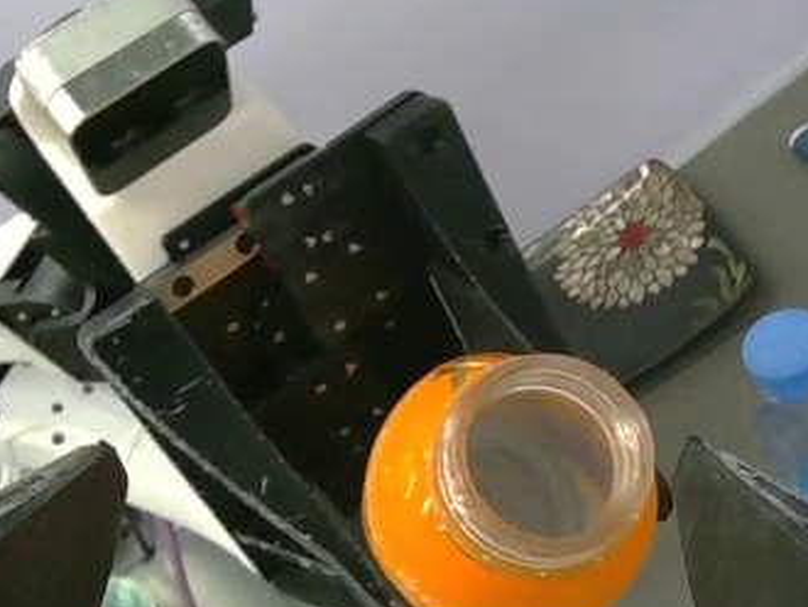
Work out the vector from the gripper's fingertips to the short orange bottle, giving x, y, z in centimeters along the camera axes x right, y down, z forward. (2.0, 0.4, 2.8)
